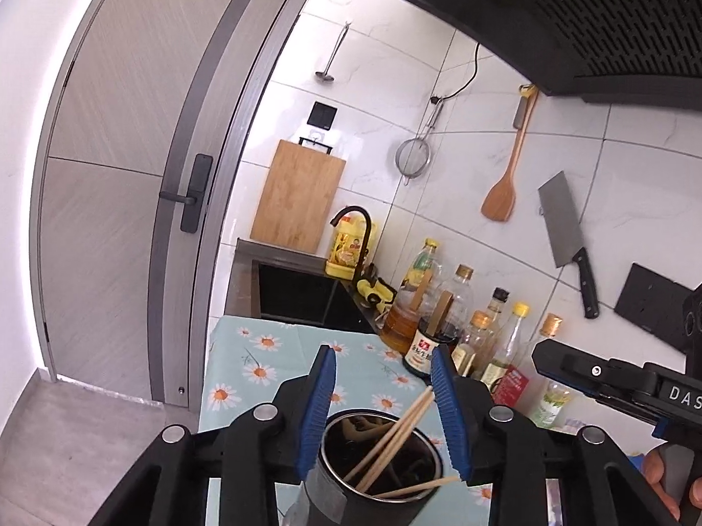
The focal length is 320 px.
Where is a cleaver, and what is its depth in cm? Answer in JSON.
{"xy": [567, 241], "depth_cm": 52.3}
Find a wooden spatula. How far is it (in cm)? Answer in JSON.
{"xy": [499, 204], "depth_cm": 70.2}
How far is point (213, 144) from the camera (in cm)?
90.7
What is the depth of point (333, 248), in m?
1.143
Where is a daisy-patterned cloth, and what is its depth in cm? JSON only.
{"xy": [254, 353], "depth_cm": 54.2}
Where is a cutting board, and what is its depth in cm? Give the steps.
Position in the image: (302, 176)
Edges: (284, 247), (313, 148)
Span in pixels = sqrt((313 - 284)^2 + (247 - 148)^2) = 103 px
Physical span ≈ 36.5 cm
Distance from the camera = focal length * physical span / span in pixels = 320 * 36.5 / 103 = 113.4 cm
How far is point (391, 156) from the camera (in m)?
1.148
